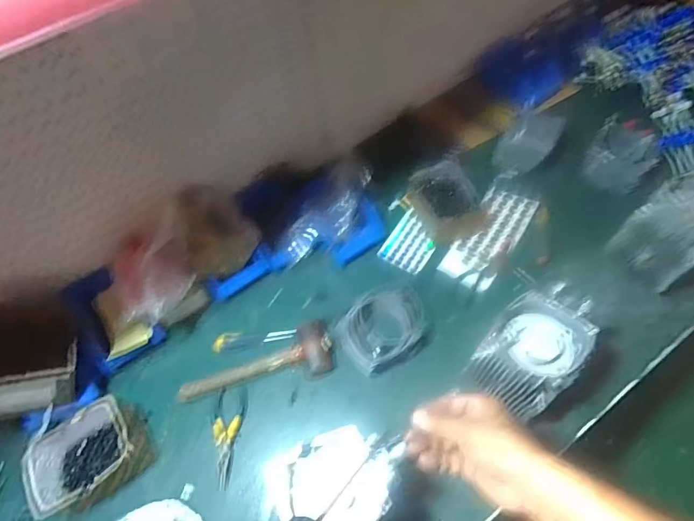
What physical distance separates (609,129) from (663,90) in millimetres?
243

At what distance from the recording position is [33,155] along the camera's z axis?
1.973 ft

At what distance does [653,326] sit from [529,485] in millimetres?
558

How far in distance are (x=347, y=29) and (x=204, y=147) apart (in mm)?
445

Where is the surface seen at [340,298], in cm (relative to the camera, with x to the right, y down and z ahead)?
(-1.3, 7.6, 83.2)

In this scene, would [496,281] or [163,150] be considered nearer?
[163,150]

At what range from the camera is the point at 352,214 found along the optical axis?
2.775 feet

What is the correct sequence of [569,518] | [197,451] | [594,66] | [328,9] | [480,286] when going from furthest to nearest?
[594,66], [328,9], [480,286], [197,451], [569,518]

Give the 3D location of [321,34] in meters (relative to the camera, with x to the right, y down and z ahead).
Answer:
(-0.056, -0.509, 0.933)

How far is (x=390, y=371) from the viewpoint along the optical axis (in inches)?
30.35

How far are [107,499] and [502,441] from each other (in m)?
0.646

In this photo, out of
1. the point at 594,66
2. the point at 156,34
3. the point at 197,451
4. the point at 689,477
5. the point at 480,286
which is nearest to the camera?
the point at 156,34

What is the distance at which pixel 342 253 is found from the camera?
0.845 m

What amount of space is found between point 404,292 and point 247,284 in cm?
32.4

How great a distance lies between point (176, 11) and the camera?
606 mm

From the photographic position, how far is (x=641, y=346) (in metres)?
0.738

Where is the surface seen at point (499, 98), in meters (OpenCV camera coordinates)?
(0.385, -0.408, 1.046)

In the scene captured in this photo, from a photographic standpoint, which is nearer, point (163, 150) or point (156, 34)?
point (156, 34)

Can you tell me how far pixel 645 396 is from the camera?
1.290m

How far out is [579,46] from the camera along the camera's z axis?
104.7 cm

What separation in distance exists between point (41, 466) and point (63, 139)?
0.504 meters

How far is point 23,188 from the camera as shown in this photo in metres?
0.615

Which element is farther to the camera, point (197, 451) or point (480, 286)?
point (480, 286)
